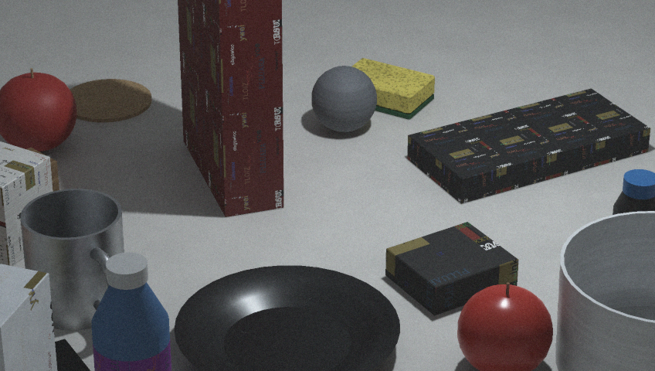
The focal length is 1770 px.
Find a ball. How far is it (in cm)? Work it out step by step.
Pixel: (344, 98)
Endpoints: (321, 75), (367, 121)
Apparent span = √((367 - 321)² + (121 - 75)²) = 65 px
Physical span ≈ 6.5 cm
Depth = focal length × physical span / apparent span = 1770 × 6.5 / 65 = 177.0 cm
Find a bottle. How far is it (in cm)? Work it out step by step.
Pixel: (130, 320)
Endpoints: (94, 314), (164, 310)
Apparent span = √((164 - 94)² + (314 - 310)²) = 70 px
Physical span ≈ 5.1 cm
Depth = focal length × physical span / apparent span = 1770 × 5.1 / 70 = 129.0 cm
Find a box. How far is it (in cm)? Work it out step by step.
Pixel: (527, 144)
Endpoints: (423, 172), (634, 118)
Apparent span = √((634 - 423)² + (172 - 118)²) = 218 px
Physical span ≈ 22.5 cm
Depth = focal length × physical span / apparent span = 1770 × 22.5 / 218 = 182.7 cm
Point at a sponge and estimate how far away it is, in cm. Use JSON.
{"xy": [398, 87], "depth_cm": 183.0}
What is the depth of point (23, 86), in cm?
172.7
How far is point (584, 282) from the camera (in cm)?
148.3
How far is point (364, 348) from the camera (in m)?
1.453
